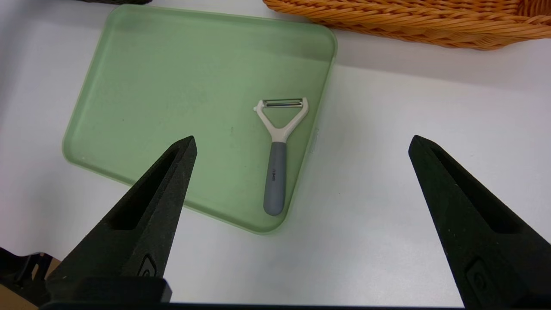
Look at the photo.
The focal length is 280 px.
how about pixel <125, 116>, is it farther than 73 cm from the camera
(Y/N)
N
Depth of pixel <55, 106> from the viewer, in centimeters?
46.8 cm
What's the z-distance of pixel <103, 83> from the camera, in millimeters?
445 mm
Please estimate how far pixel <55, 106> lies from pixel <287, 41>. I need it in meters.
0.407 m
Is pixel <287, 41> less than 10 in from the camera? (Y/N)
N
